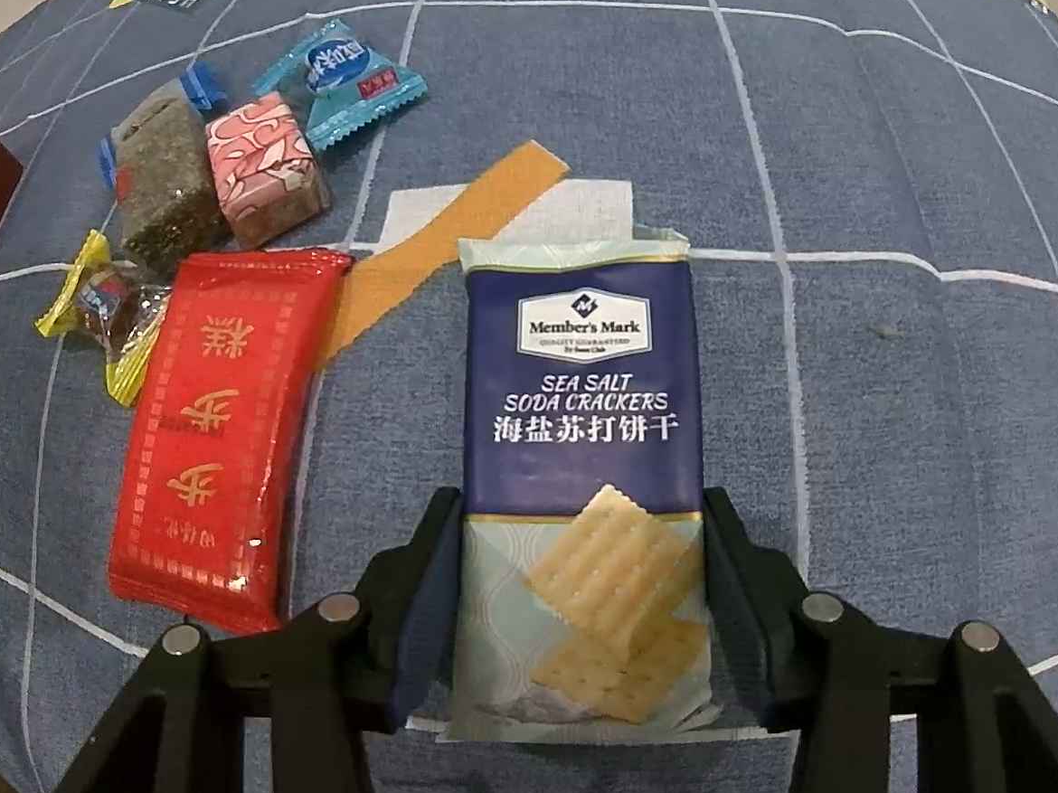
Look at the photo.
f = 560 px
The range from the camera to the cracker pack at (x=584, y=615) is 10.3 cm.
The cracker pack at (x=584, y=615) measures 5.0 cm across.
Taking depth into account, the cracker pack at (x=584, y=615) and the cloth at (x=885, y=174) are 16.6 cm apart.
